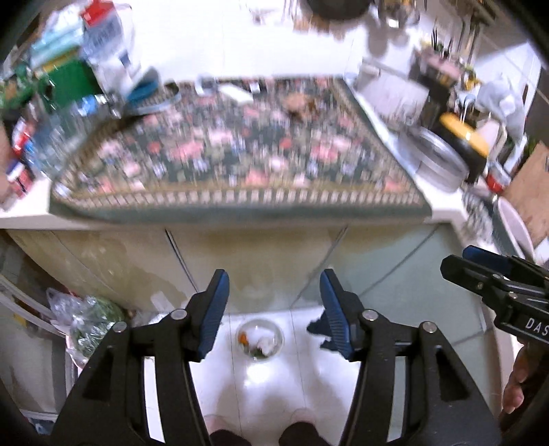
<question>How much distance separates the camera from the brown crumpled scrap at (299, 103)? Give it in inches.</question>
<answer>17.2 inches</answer>
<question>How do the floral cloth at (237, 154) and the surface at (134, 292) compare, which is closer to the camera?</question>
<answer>The floral cloth at (237, 154)</answer>
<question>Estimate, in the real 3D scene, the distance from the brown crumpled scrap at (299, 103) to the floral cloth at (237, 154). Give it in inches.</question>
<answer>8.8 inches</answer>
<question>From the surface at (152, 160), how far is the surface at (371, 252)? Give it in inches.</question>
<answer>20.5 inches</answer>
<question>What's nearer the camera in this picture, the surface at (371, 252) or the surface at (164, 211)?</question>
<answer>The surface at (164, 211)</answer>
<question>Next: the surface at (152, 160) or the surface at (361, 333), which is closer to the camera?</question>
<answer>The surface at (361, 333)</answer>
